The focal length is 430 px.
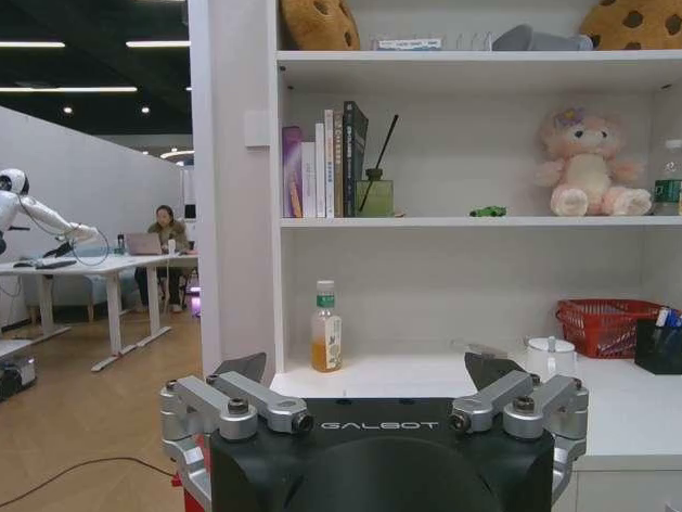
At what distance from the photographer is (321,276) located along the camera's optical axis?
1.165 meters

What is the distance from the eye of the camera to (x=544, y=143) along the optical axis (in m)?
1.087

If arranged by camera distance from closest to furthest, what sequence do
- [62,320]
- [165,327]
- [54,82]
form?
[165,327], [62,320], [54,82]

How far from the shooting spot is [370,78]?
993 millimetres

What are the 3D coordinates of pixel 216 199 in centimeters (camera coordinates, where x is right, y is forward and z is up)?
(-33.7, 115.5, 15.4)

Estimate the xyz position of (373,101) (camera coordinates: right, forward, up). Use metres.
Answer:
(0.085, 1.119, 0.405)

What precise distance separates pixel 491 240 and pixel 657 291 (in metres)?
0.444

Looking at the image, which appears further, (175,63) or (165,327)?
(175,63)

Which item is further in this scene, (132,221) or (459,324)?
(132,221)

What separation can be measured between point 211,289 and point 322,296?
385mm

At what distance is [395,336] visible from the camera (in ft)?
3.871

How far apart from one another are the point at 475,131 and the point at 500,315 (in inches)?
19.79

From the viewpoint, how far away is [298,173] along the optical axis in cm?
96.1

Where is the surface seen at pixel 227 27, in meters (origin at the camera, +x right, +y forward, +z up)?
(-0.296, 1.111, 0.594)

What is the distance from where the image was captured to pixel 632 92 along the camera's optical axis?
1.111m

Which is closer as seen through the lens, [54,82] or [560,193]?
[560,193]

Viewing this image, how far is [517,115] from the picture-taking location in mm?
1121

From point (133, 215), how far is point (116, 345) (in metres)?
2.884

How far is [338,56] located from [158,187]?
4.985m

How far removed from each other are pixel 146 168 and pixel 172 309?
180.2 centimetres

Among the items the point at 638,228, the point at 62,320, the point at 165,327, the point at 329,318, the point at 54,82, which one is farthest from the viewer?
the point at 54,82

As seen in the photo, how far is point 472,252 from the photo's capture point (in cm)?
115.8

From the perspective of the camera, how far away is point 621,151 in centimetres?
112.8
